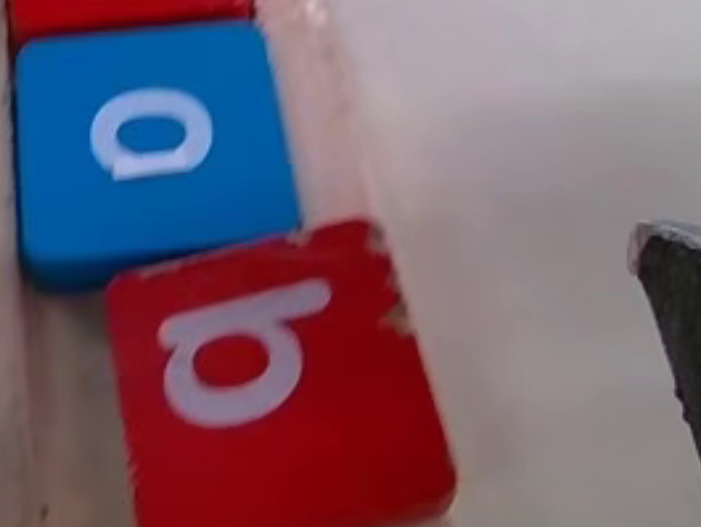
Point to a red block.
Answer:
[276, 385]
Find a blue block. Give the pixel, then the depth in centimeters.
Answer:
[152, 141], 12.0 centimetres
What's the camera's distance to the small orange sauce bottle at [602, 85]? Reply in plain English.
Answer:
There isn't a small orange sauce bottle in this view.
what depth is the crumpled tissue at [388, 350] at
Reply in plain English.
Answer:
This photo doesn't show any crumpled tissue.
